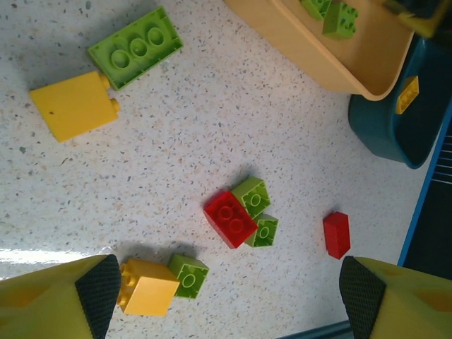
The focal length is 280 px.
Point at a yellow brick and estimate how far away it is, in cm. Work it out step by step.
Location: (74, 106)
Opposite edges: (42, 118), (107, 91)
Size in pixels = sqrt((107 - 42)**2 + (118 - 91)**2) = 70 px
Physical size ~ 3.9 cm
Distance = focal length * physical size / size in pixels = 280 * 3.9 / 70 = 15.6 cm
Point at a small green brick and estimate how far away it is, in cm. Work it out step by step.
Location: (188, 275)
Opposite edges: (178, 297), (191, 258)
Size in pixels = sqrt((191 - 178)**2 + (297 - 258)**2) = 41 px
Physical size ~ 3.6 cm
Distance = focal length * physical size / size in pixels = 280 * 3.6 / 41 = 24.6 cm
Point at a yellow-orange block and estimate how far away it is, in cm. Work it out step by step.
Location: (407, 95)
Opposite edges: (399, 115), (417, 76)
Size in pixels = sqrt((417 - 399)**2 + (115 - 76)**2) = 43 px
Physical size ~ 7.0 cm
Distance = focal length * physical size / size in pixels = 280 * 7.0 / 43 = 45.6 cm
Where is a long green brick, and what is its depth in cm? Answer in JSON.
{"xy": [135, 48], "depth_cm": 19.7}
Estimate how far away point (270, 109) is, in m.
0.297
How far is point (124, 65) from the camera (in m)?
0.194
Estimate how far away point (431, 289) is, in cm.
6.8
